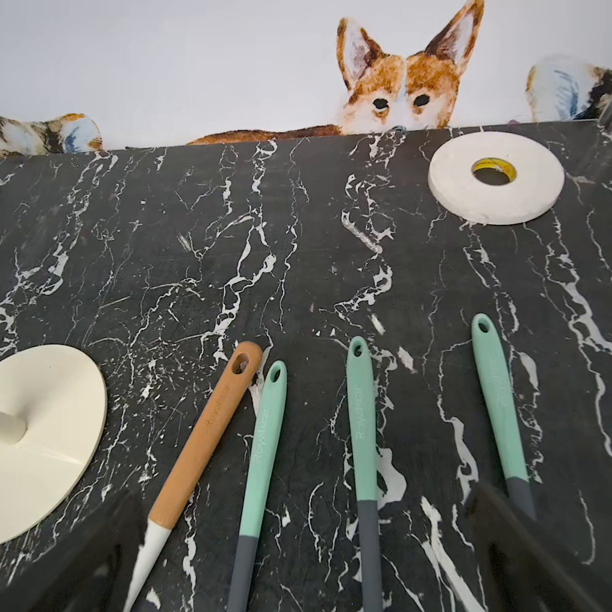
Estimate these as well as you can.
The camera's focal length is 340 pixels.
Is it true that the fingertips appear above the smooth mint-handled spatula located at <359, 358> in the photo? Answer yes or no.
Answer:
No
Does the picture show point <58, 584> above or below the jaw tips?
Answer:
Below
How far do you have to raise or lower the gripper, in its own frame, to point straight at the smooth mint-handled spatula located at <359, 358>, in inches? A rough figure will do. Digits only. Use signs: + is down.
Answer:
2
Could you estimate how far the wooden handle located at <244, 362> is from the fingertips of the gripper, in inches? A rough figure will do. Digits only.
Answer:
7
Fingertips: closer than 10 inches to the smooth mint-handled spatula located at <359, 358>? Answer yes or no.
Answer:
Yes
